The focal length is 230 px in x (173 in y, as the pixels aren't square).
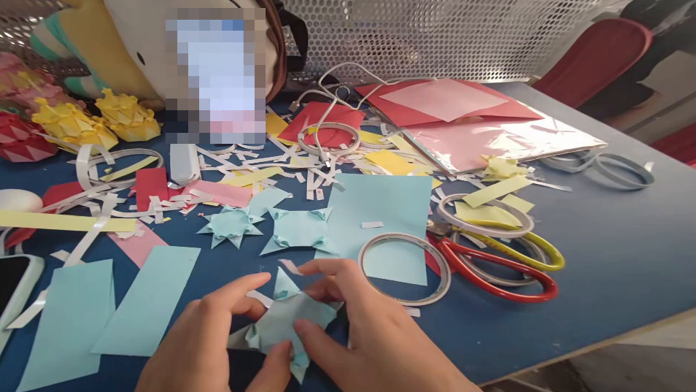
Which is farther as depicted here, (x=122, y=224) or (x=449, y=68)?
(x=449, y=68)

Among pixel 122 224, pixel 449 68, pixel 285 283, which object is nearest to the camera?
pixel 285 283

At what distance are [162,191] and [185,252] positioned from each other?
0.105 metres

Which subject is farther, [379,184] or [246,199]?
[379,184]

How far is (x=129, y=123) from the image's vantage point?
0.263 meters

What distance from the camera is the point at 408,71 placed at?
1.739 feet

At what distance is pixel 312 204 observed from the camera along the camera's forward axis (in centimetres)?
26.1

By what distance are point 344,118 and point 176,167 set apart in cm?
27.5

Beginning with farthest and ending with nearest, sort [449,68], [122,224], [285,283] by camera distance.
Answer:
[449,68] → [122,224] → [285,283]

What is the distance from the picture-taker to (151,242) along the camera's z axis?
18.7cm

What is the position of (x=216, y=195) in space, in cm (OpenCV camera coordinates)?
(-14.7, -0.1, 23.7)

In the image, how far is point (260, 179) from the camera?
0.881 feet

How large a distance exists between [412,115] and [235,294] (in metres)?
0.430

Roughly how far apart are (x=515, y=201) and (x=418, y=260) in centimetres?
18.0

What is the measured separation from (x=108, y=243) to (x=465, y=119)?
0.542 metres

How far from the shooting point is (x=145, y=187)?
0.227 m

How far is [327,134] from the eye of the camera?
1.174 feet

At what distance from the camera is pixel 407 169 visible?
0.333 meters

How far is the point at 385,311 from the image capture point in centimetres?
12.2

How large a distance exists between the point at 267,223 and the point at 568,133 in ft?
1.745

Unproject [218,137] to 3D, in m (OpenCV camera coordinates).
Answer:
(-0.171, -0.103, 0.288)

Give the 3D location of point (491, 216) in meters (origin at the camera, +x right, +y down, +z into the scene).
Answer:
(0.163, 0.033, 0.295)
